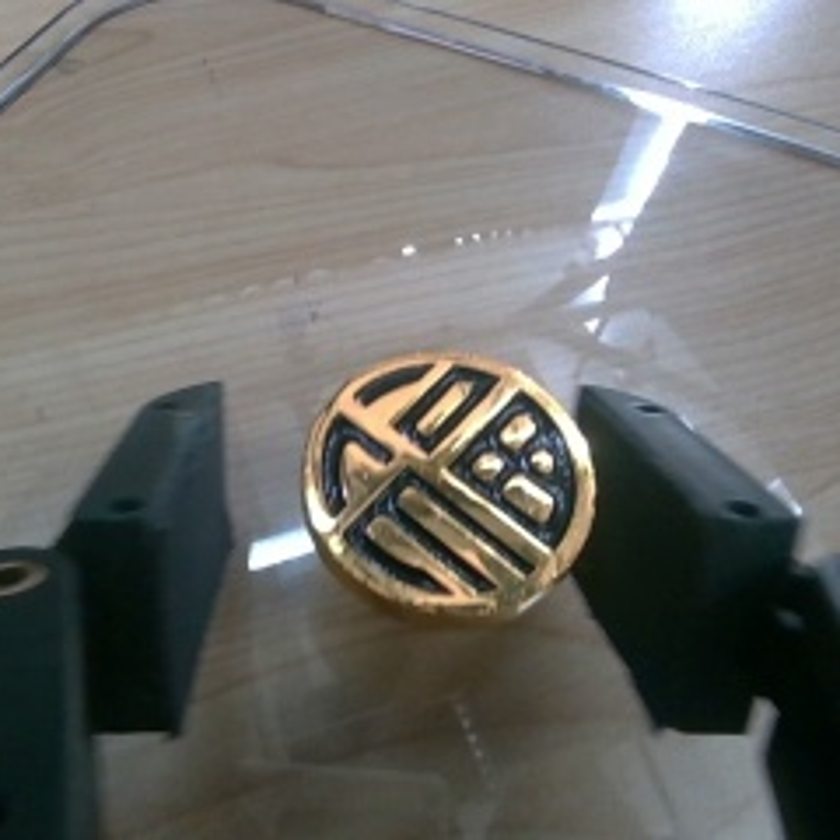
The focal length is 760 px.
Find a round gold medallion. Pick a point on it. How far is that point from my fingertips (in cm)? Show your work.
Where the fingertips would meet: at (394, 470), depth: about 11.4 cm
Round gold medallion: at (449, 488), depth: about 7.6 cm
Ahead = object depth - fingertip depth = 7.6 - 11.4 = -3.8 cm
Right of the fingertips: about 0.2 cm
Down from the fingertips: about -0.1 cm
Distance = sqrt(ahead^2 + right^2 + down^2) = sqrt((-3.8)^2 + 0.2^2 + (-0.1)^2) = 3.8 cm
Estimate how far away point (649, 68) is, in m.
0.175
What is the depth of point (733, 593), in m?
0.070
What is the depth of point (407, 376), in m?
0.077
